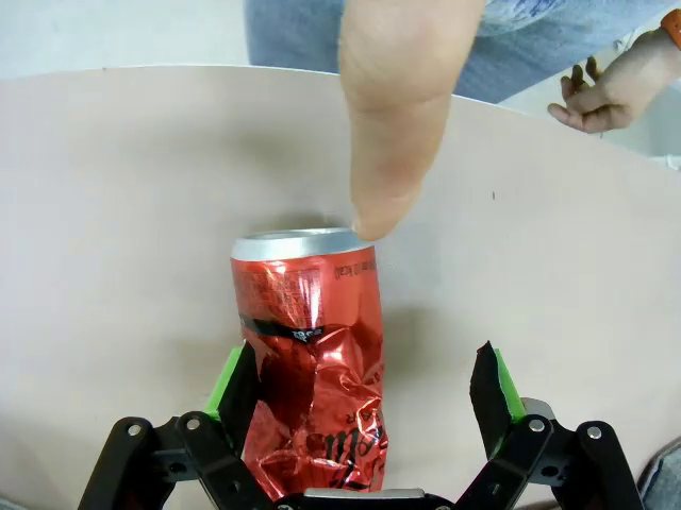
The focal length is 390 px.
The spot at pixel (137, 309) and the crumpled red can located at (314, 356): which of them is farther from the lens? Return JSON.
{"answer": "spot at pixel (137, 309)"}

Please tell me the depth of the spot at pixel (545, 245) as seen from the camera. Report lengths in metres. Return JSON.
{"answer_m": 0.183}

What's the range from the camera to the spot at pixel (63, 134) in metres? Return JSON.
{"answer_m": 0.136}

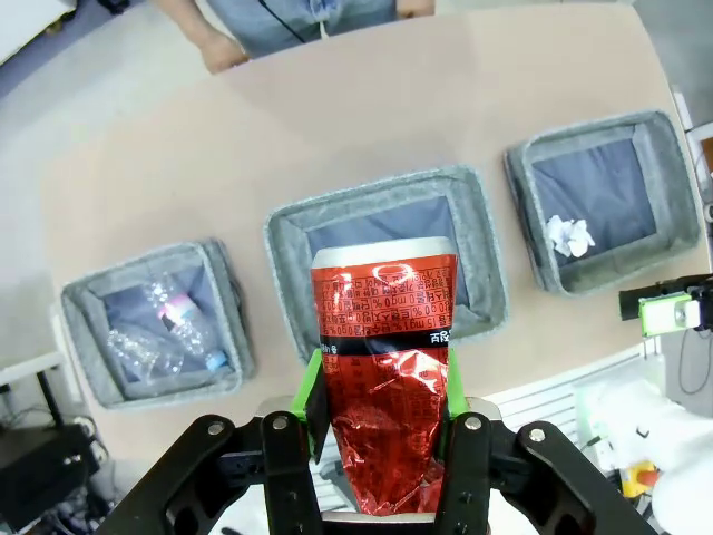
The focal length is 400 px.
The crumpled red aluminium can located at (384, 369) and the spot at pixel (159, 244): which of them is farther from the lens? Return JSON.
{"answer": "spot at pixel (159, 244)"}

Please tell me the depth of the spot at pixel (201, 94) as seen from the camera. Report lengths in metres. Return JSON.
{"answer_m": 0.572}

What's the range from the camera to the spot at pixel (513, 200) in metres? Return JSON.
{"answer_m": 0.561}

